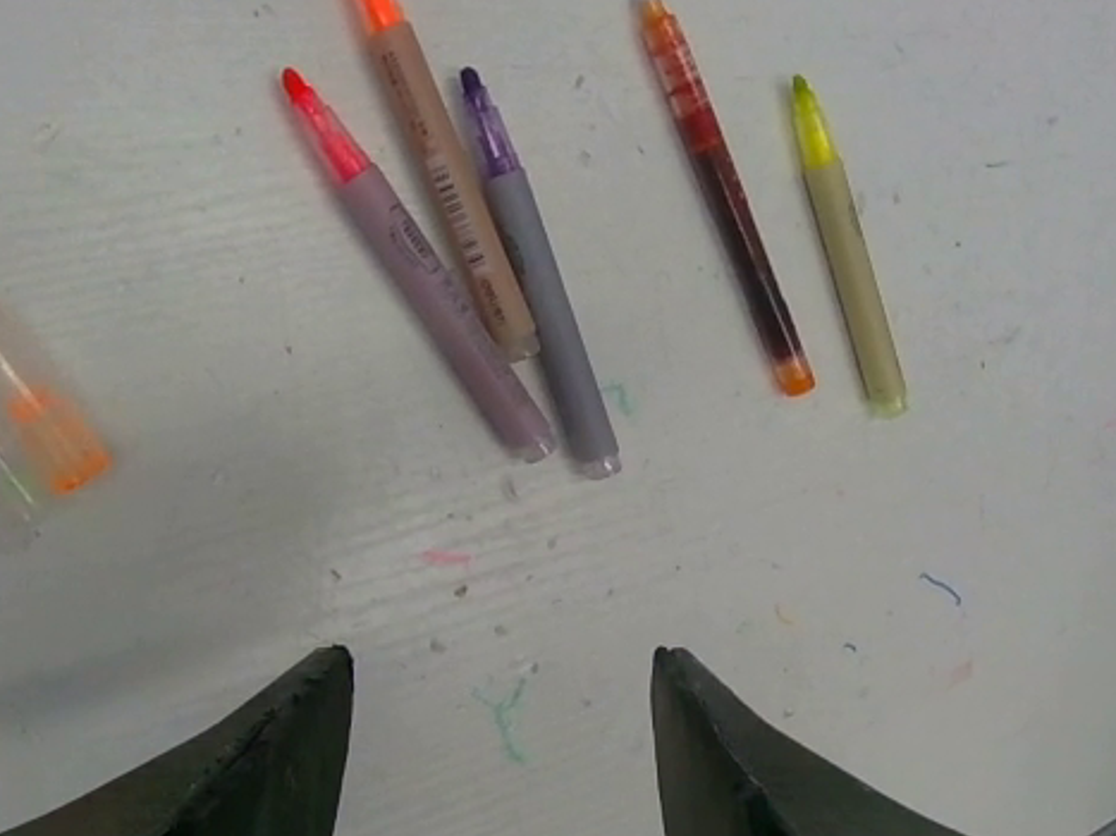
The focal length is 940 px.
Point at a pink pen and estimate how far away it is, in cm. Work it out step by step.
Position in the image: (369, 201)
Edge pixels: (285, 72), (542, 457)
Size in the image = √((542 - 285)² + (457 - 72)²) = 463 px
Real size ≈ 10.5 cm
Depth = focal length × real size / size in the image = 940 × 10.5 / 463 = 21.3 cm
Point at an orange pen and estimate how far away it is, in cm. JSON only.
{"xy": [407, 77], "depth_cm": 20.8}
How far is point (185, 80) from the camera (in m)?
0.195
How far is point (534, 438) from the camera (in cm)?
23.5
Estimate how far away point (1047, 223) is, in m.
0.324
